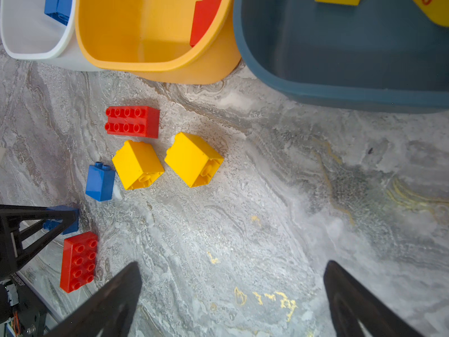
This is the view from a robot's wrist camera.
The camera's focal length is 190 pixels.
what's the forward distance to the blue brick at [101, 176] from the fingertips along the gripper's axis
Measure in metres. 0.150 m
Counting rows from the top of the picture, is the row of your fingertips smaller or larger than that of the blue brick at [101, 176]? larger
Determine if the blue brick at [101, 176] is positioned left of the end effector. yes
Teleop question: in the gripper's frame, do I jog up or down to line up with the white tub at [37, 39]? up
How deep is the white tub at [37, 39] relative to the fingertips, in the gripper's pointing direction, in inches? 9.9 in
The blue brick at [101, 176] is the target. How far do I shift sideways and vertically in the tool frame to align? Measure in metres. left: 0.164 m and down: 0.034 m
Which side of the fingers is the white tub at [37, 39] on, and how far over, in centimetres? left: 26.7 cm
